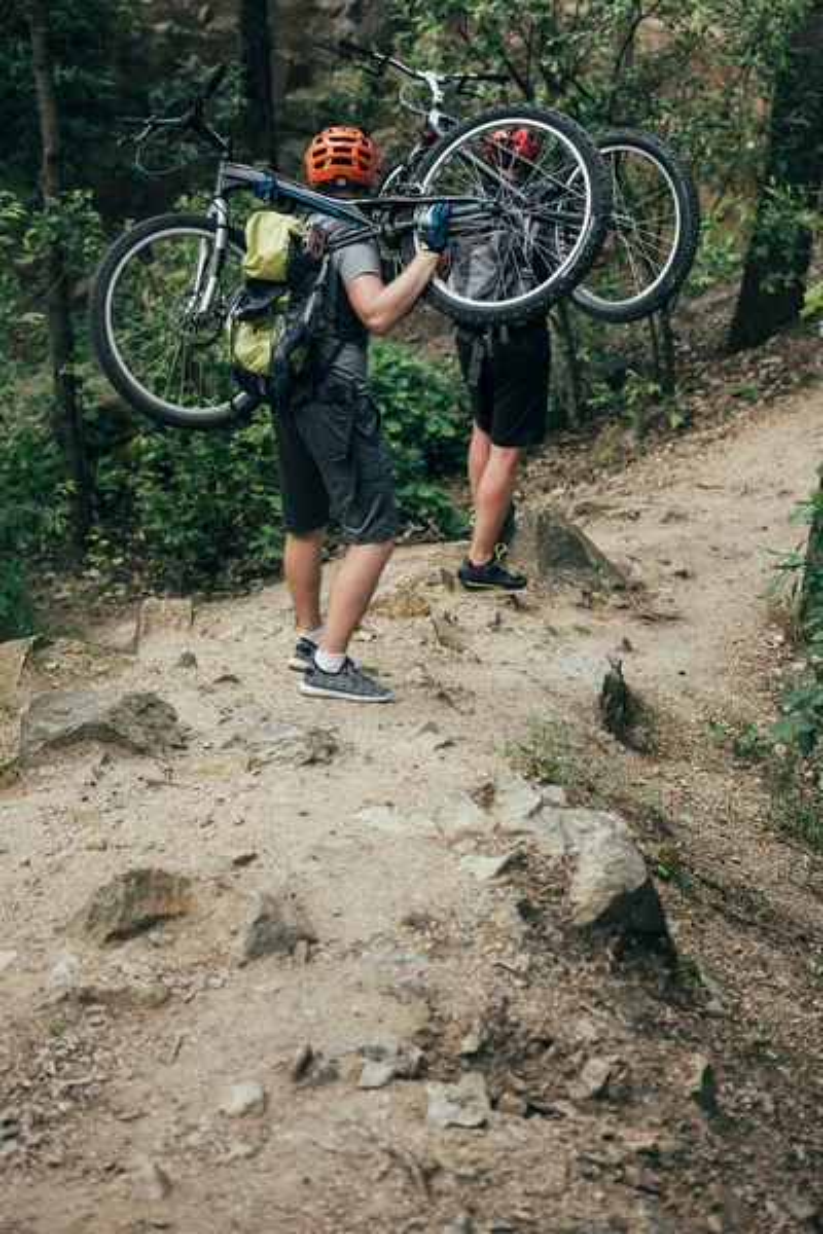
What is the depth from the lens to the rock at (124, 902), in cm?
405.5
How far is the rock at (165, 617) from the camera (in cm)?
741.8
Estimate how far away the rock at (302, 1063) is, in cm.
347.3
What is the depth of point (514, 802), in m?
4.633
